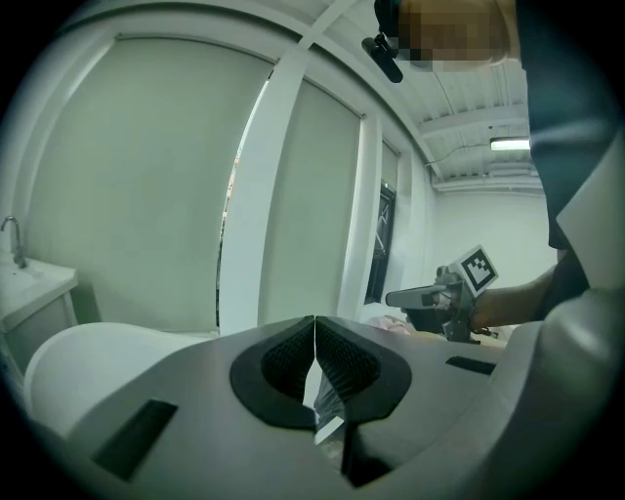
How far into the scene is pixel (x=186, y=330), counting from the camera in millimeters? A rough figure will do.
675 mm

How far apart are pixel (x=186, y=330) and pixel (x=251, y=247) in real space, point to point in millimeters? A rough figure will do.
703 mm

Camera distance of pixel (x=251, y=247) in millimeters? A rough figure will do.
739 mm

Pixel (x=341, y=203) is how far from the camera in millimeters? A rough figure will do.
1289 mm

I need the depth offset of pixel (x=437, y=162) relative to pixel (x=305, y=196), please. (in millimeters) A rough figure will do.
965 mm

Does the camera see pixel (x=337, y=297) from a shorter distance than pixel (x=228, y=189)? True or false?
false

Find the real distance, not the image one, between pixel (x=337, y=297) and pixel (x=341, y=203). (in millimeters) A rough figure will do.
895 mm

